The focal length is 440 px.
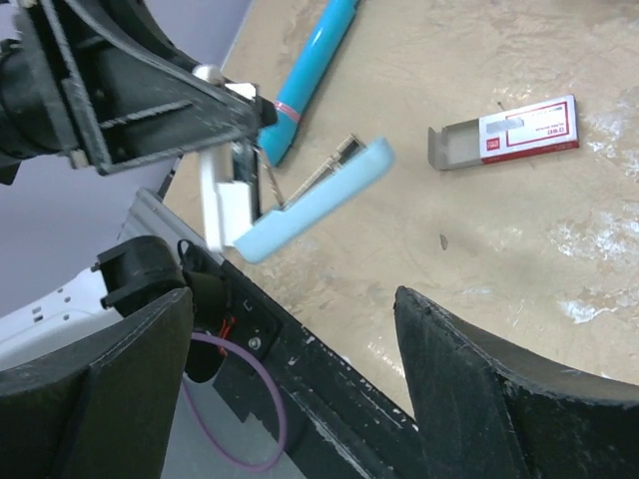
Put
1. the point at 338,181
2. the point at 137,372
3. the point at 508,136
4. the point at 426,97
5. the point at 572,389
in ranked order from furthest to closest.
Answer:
1. the point at 426,97
2. the point at 508,136
3. the point at 338,181
4. the point at 137,372
5. the point at 572,389

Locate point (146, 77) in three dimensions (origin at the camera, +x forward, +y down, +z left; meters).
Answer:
(0.211, -0.081, 0.086)

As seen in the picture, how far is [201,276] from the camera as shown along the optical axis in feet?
1.585

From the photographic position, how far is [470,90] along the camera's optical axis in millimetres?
393

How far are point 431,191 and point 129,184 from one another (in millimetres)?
503

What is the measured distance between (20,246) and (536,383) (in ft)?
2.329

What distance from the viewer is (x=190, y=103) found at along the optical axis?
21.5cm

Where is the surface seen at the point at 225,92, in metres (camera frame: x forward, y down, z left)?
(0.216, -0.074, 0.048)

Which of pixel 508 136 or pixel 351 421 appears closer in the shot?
pixel 508 136

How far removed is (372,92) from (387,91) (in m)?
0.018

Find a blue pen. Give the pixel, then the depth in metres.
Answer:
(315, 65), 0.483 metres

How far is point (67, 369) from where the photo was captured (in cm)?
7.5

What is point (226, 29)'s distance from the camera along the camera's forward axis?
2.220 ft

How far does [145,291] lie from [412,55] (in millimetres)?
348

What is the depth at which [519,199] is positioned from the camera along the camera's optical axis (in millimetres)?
348

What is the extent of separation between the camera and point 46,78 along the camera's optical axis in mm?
203

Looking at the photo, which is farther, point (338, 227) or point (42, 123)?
point (338, 227)

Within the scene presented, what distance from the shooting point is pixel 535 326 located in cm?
32.3
